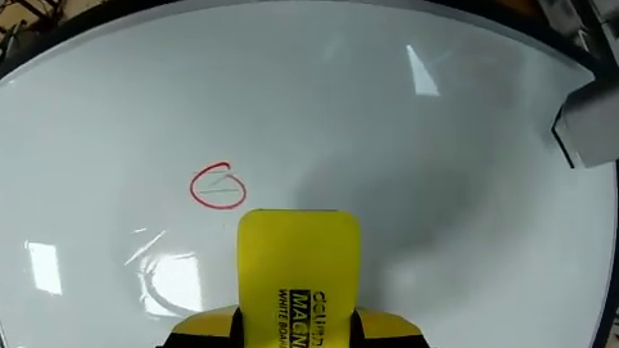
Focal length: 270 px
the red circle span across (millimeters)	31
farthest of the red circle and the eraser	red circle
